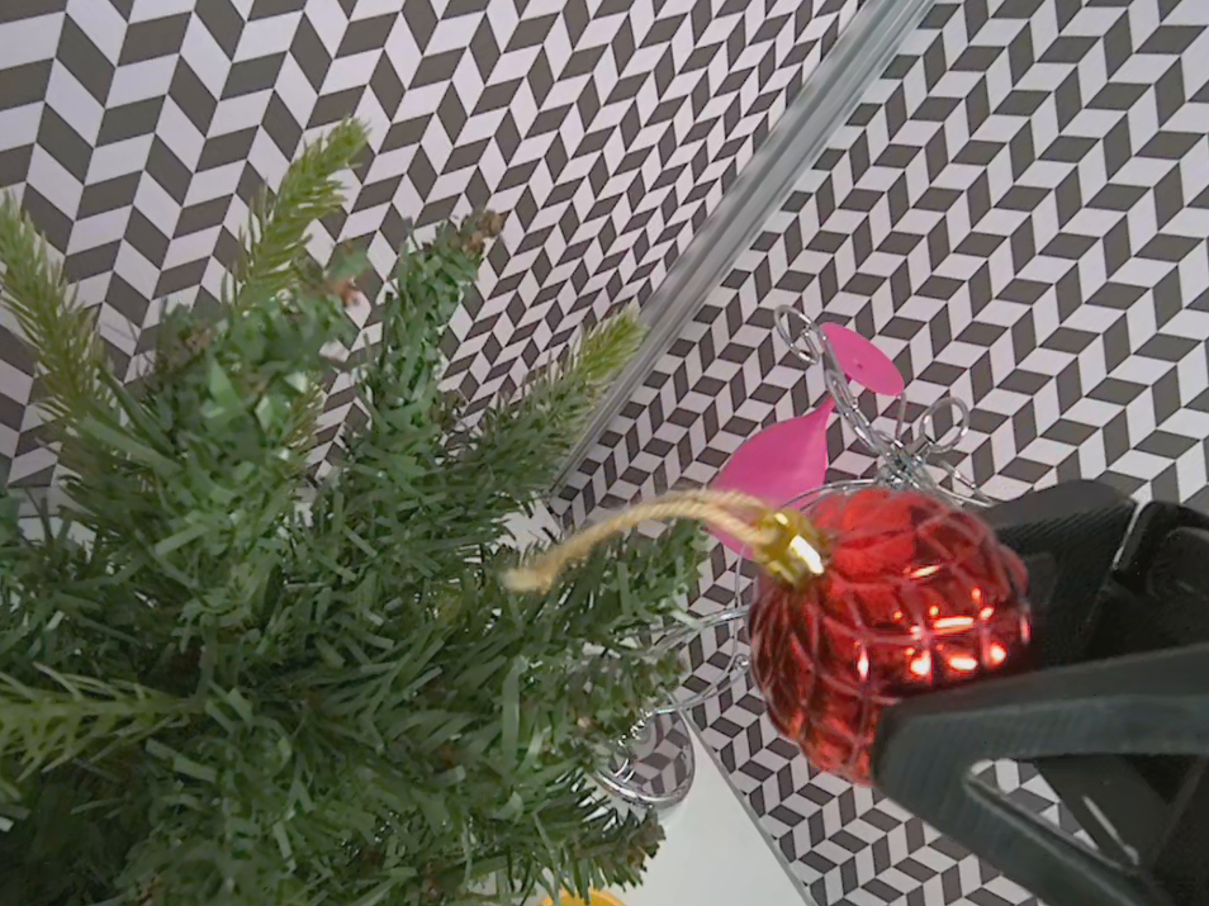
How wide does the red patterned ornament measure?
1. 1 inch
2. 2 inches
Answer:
2. 2 inches
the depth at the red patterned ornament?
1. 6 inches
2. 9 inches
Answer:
1. 6 inches
